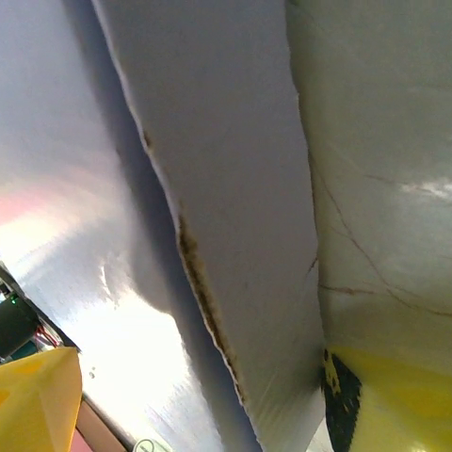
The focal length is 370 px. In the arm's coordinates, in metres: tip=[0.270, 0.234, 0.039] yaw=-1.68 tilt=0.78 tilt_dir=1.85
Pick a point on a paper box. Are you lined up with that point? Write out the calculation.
Paper box: pixel (215, 169)
Spot straight below the gripper: (262, 298)
Offset right in the image ≈ 0.000 m
Offset up in the image ≈ 0.056 m
Image right, in the arm's axes = (cos(yaw), sin(yaw)) = (cos(-1.68), sin(-1.68)) = (-0.109, -0.994)
Image up, in the arm's axes = (-sin(yaw), cos(yaw)) = (0.994, -0.109)
Move = offset right × image right + offset up × image up = 0.000 × (-0.109, -0.994) + 0.056 × (0.994, -0.109) = (0.056, -0.006) m
Target = tip + move = (0.270, 0.234) + (0.056, -0.006) = (0.326, 0.228) m
Distance to move = √(0.056² + (-0.006)²) = 0.056 m
Lined up (within 0.02 m)? 0.056 ≥ 0.02, so no
